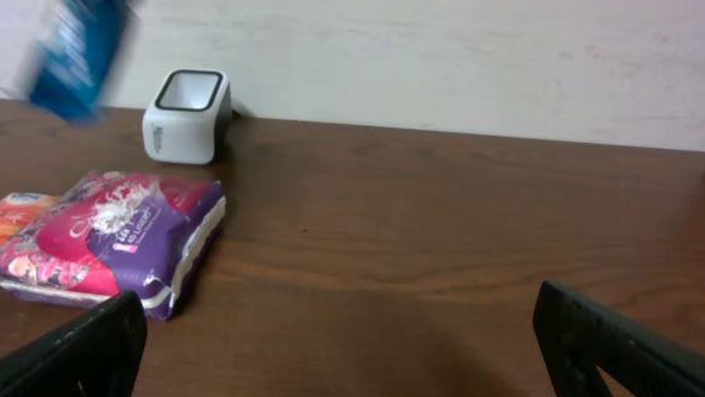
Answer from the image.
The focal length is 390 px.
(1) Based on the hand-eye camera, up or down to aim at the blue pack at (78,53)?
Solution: Up
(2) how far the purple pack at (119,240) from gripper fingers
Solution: 239 mm
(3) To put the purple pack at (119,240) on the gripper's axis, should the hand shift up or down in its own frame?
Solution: Down
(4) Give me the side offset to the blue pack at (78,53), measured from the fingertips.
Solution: Left 117 mm
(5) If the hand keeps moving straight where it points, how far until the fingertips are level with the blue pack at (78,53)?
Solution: 111 mm
